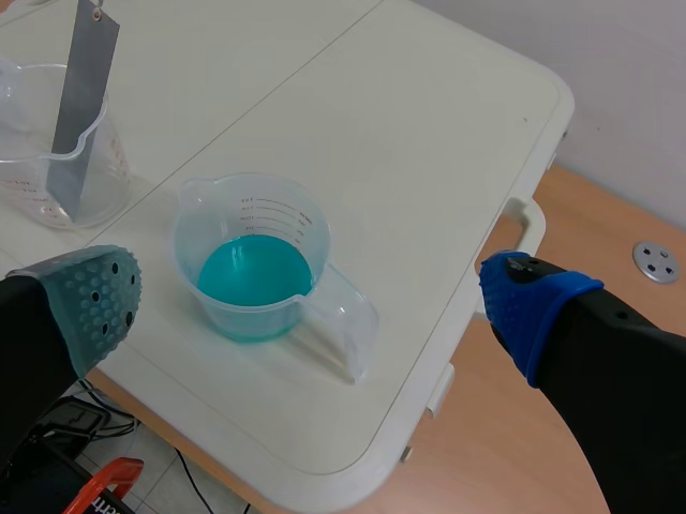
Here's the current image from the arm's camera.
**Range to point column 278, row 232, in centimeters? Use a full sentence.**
The estimated depth of point column 278, row 232 from the camera is 29.2 centimeters.

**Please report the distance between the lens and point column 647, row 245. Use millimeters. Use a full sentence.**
The distance from the camera to point column 647, row 245 is 596 millimeters.

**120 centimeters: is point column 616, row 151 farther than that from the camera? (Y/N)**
N.

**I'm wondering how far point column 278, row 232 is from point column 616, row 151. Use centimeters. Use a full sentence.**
The 3D distance between point column 616, row 151 and point column 278, row 232 comes to 54.4 centimeters.

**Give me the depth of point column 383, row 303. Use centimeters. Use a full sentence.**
Relative to the camera, point column 383, row 303 sits at a depth of 33.4 centimeters.

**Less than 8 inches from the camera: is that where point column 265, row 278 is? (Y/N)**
N.

